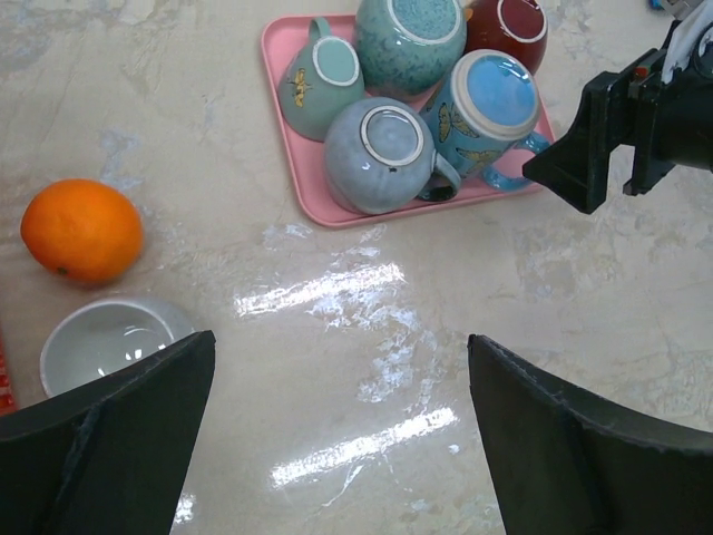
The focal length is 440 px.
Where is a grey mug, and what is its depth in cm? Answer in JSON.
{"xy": [384, 151], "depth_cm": 34.5}
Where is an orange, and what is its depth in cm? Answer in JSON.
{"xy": [80, 229], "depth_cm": 29.3}
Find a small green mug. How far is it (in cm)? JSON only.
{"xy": [318, 78], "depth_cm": 37.2}
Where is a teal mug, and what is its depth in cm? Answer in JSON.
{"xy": [407, 39], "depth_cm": 37.4}
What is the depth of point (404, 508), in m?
0.39
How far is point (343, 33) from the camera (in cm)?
45.2
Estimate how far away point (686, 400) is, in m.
0.50
